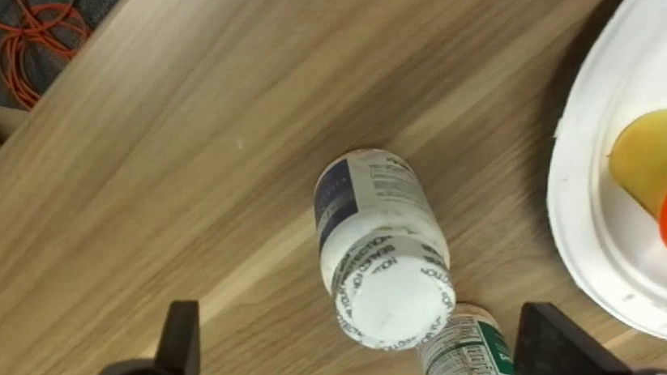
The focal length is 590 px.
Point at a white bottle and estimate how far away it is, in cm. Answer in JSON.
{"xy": [380, 236], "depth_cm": 19.8}
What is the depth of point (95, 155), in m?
0.27
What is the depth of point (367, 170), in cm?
23.4
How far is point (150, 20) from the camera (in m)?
0.23
